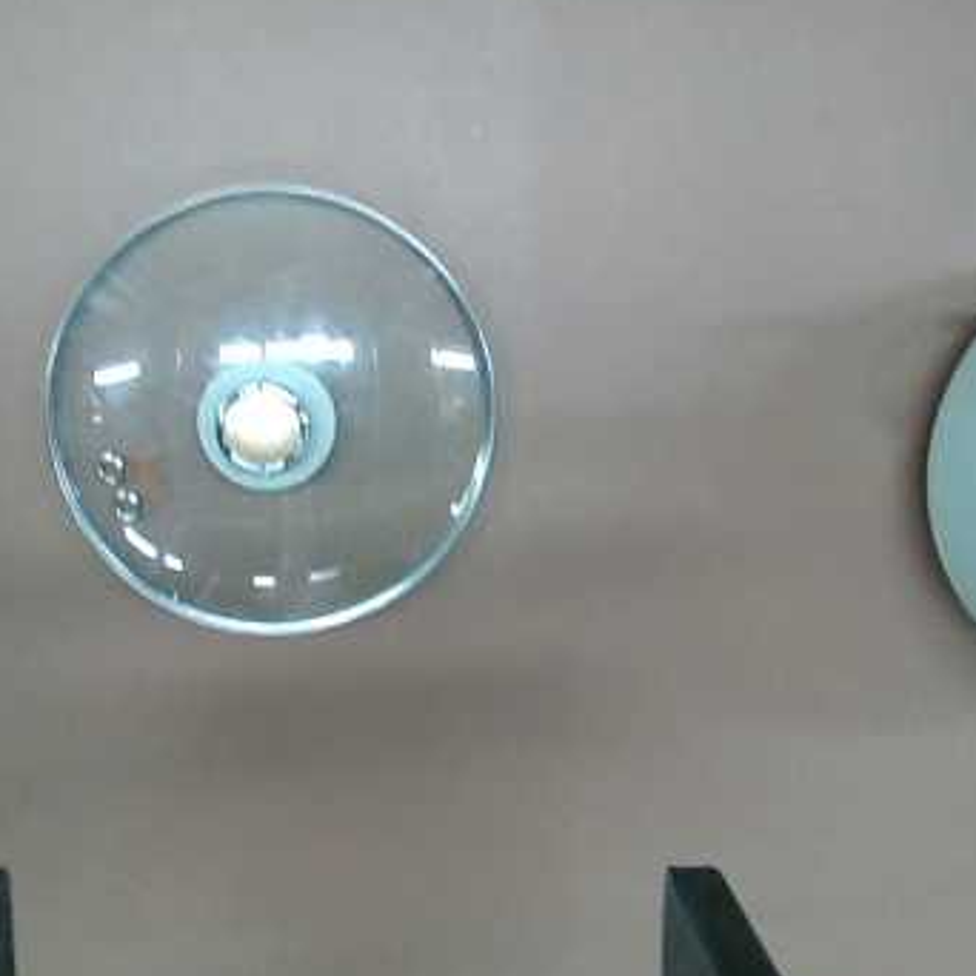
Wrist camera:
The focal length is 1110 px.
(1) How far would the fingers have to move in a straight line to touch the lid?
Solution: 38.7 cm
